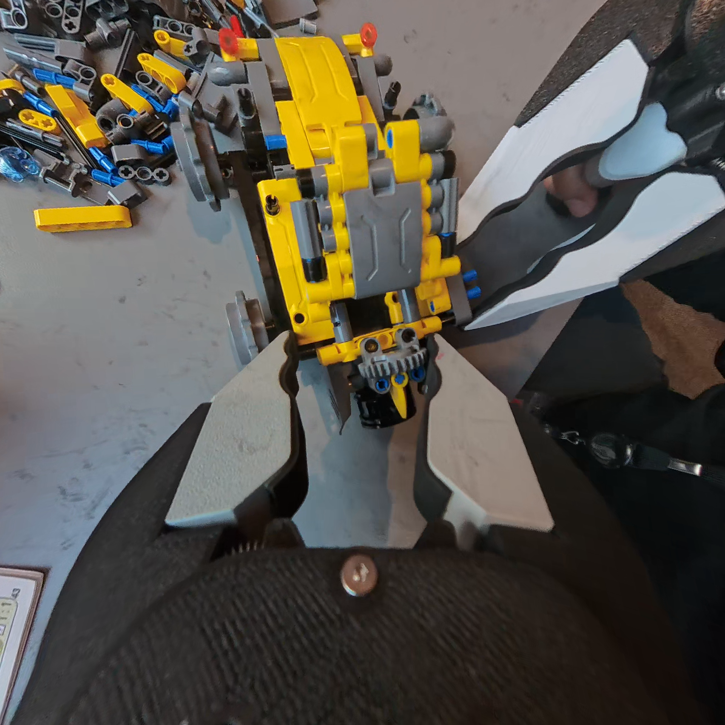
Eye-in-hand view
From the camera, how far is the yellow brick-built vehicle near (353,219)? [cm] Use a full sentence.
The yellow brick-built vehicle near (353,219) has a depth from the camera of 10.1 centimeters.

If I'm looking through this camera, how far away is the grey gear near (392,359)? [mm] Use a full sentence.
In this image, the depth of the grey gear near (392,359) is roughly 123 millimeters.

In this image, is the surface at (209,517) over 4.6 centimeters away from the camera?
Yes.

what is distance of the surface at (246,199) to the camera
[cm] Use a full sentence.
The distance from the camera to the surface at (246,199) is 14.1 centimeters.

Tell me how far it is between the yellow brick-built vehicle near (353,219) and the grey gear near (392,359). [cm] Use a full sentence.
The segment joining the yellow brick-built vehicle near (353,219) and the grey gear near (392,359) has a length of 5.3 centimeters.

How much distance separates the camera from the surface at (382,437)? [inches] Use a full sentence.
Seen from the camera, the surface at (382,437) lies at a depth of 7.2 inches.

